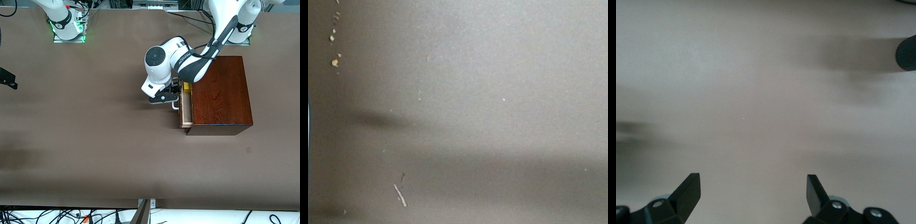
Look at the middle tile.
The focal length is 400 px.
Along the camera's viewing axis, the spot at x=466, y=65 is 0.262 meters out.
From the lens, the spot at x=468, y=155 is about 0.268 meters away.
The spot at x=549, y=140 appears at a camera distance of 0.263 meters.
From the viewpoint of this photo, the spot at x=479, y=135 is 0.266 meters away.
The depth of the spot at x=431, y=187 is 0.272 meters.
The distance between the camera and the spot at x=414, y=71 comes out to 0.265 meters.
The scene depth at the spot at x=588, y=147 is 0.261 meters.
